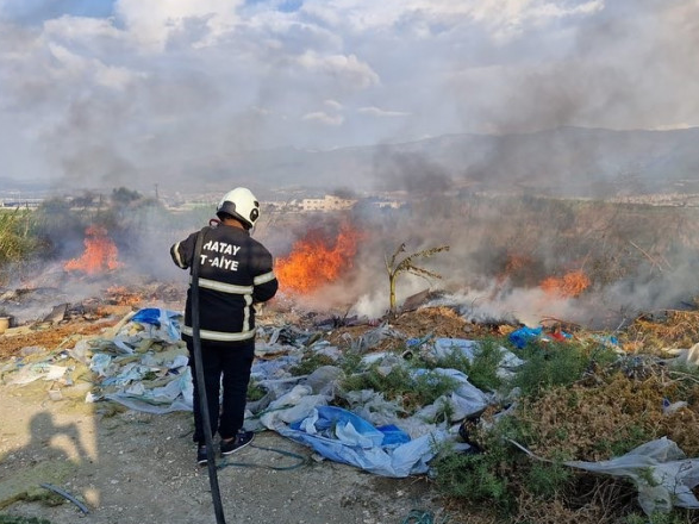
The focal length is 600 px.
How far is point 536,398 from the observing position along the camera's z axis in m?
4.30

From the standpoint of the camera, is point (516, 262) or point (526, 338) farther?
point (516, 262)

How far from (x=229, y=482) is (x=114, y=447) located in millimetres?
1313

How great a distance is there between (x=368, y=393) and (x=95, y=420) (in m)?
2.61

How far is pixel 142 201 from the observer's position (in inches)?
678

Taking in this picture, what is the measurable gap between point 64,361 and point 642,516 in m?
6.78

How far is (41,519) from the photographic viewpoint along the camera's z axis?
383 cm

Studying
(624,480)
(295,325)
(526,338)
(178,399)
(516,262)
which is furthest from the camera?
(516,262)

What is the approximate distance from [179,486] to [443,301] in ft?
21.6

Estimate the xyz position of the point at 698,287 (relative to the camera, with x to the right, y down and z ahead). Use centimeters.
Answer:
(623, 46, 1030)

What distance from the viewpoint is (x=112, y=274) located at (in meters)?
14.3

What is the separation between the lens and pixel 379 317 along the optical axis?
10440mm

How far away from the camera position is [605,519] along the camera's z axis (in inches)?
125

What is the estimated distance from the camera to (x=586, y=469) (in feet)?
10.8

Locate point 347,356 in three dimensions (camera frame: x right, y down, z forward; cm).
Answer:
(-2, 100, 630)

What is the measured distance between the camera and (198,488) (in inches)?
171

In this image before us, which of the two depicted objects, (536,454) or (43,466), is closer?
(536,454)

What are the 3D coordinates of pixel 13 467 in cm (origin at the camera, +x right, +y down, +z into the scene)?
(-261, 160, 480)

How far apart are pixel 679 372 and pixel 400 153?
45.9ft

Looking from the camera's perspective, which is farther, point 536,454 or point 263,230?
point 263,230

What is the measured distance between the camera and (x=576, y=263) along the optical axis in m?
12.7

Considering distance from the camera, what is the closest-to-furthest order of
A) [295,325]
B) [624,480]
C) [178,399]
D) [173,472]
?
[624,480] < [173,472] < [178,399] < [295,325]

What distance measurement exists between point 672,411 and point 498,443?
1.14m
